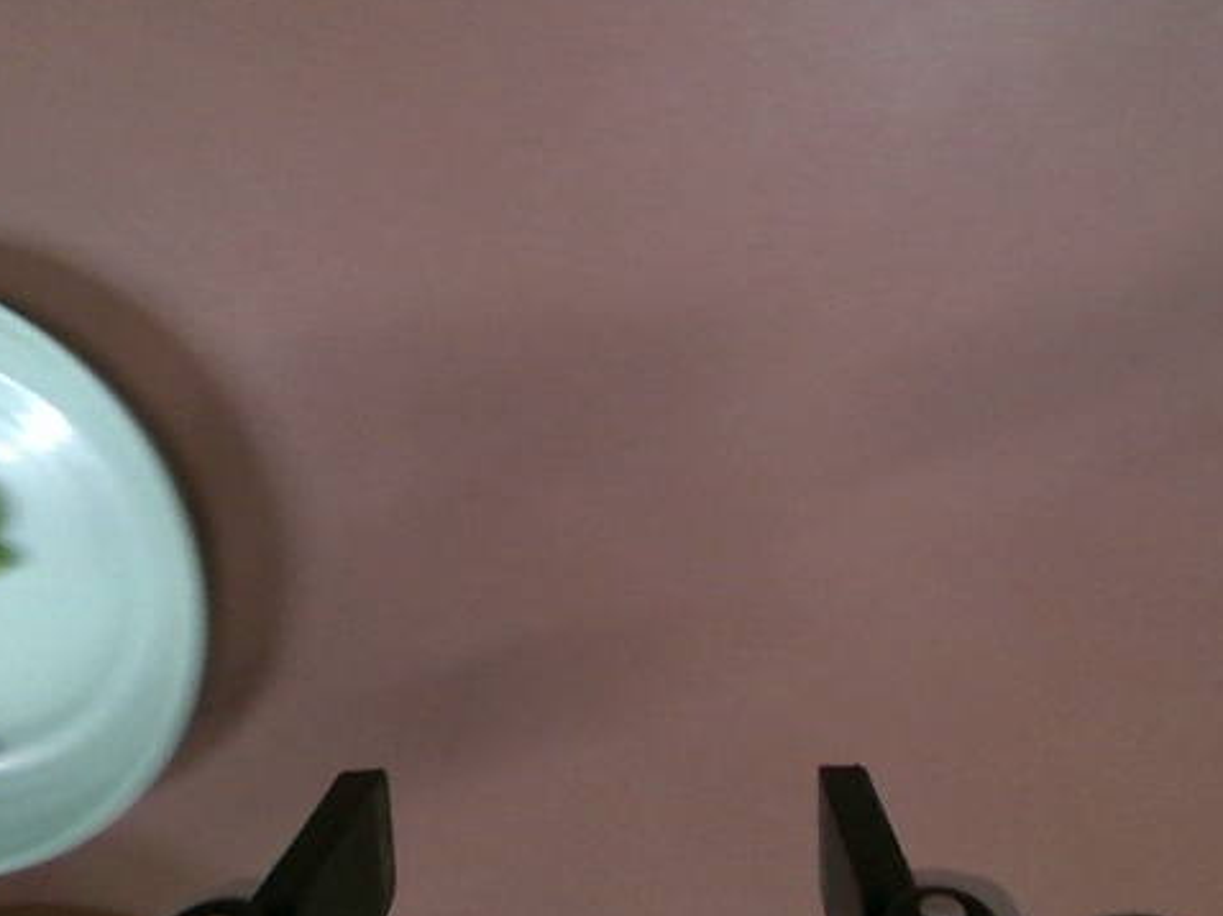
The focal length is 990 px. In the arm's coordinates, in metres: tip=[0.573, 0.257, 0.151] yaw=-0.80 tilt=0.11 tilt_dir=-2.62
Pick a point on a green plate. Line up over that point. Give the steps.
Green plate: at (26, 587)
Spot straight below the gripper: (644, 519)
Error right in the picture ≈ -0.198 m
Error up in the picture ≈ -0.019 m
Picture right, in the arm's axes = (cos(yaw), sin(yaw)) = (cos(-0.80), sin(-0.80)) = (0.697, -0.717)
Picture up, in the arm's axes = (-sin(yaw), cos(yaw)) = (0.717, 0.697)
Move = error right × picture right + error up × picture up = -0.198 × (0.697, -0.717) + (-0.019) × (0.717, 0.697) = (-0.152, 0.129) m
Target = tip + move = (0.573, 0.257) + (-0.152, 0.129) = (0.421, 0.386) m
Distance to move = √((-0.152)² + 0.129²) = 0.199 m
Lined up before the move (within 0.02 m)? 0.199 ≥ 0.02, so no
